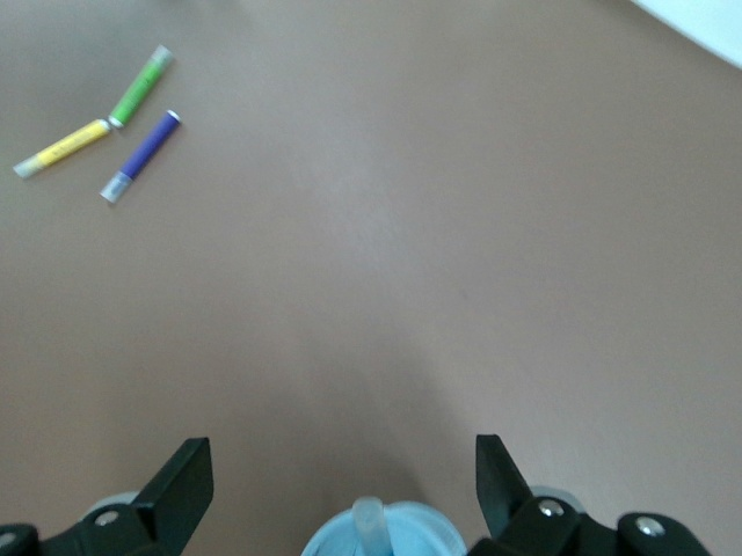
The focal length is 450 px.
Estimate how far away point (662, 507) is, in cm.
27.6
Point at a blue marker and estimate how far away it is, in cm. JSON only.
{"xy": [145, 153], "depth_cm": 53.0}
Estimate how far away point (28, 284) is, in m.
0.50
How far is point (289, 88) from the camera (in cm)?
52.9
